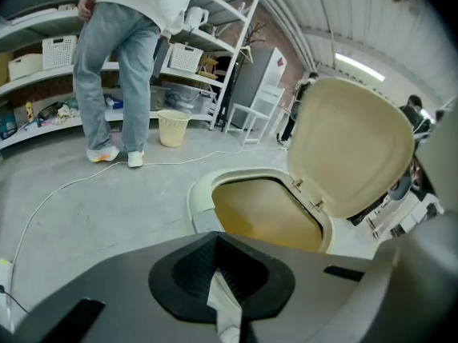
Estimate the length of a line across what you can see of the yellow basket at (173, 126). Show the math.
True size ≈ 22.1 cm
Edges: (158, 128), (186, 128)
Size in pixels = 186 - 158 = 28 px
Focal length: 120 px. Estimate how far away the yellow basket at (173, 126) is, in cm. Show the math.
Distance = focal length × true size / size in pixels = 120 × 22.1 / 28 = 94.7 cm
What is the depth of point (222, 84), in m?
1.221
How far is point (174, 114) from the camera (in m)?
1.000
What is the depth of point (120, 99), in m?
1.044
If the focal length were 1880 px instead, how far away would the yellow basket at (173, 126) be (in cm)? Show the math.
Distance = focal length × true size / size in pixels = 1880 × 22.1 / 28 = 1483.9 cm
